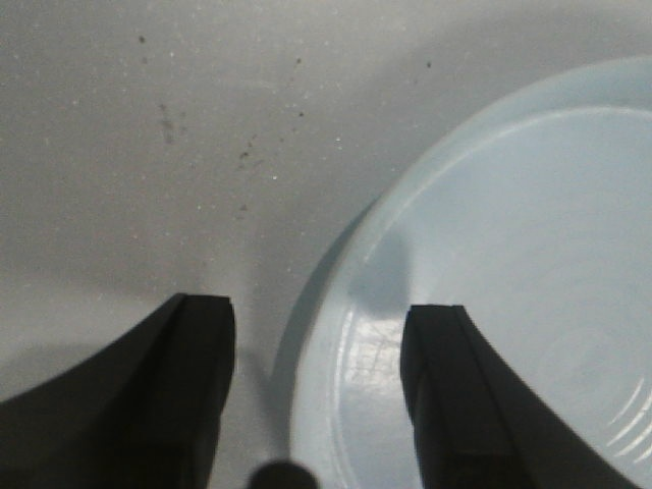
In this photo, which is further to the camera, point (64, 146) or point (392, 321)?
point (392, 321)

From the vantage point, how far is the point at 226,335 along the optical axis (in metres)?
0.105

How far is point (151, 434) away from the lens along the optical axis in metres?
0.074

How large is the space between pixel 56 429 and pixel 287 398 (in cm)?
8.5

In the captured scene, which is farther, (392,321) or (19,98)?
(392,321)

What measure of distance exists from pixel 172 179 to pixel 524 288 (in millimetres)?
105

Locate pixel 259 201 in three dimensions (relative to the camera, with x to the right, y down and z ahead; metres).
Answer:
(-0.018, -0.005, 0.131)

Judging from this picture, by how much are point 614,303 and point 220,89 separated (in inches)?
5.26

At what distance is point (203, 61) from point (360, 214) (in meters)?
0.056

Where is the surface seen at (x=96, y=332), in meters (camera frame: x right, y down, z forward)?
(-0.060, 0.029, 0.130)

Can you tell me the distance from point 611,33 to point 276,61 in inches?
3.69

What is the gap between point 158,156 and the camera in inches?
4.92

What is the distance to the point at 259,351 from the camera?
139 millimetres

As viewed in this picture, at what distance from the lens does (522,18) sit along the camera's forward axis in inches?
5.31

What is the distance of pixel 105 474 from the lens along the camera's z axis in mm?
70

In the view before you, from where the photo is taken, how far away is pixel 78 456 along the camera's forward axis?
0.064m

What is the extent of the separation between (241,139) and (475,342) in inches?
2.91

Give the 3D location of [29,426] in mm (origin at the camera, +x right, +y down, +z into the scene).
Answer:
(-39, 27, 66)

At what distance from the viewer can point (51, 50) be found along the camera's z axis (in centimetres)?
11.7

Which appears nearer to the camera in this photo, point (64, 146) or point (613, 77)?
point (64, 146)

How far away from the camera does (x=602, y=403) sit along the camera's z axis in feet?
0.536
